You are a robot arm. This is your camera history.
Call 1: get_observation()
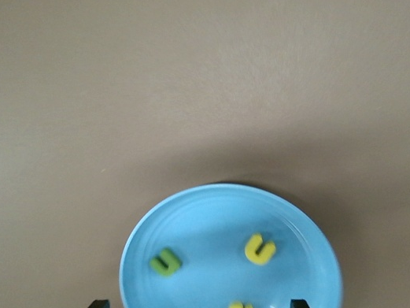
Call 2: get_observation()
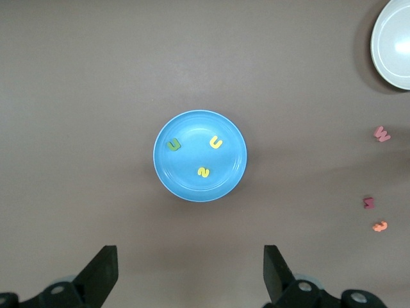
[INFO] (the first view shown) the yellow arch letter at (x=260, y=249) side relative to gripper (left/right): right
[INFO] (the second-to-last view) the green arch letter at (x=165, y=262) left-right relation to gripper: left
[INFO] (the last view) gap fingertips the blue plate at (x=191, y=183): 0.387 meters
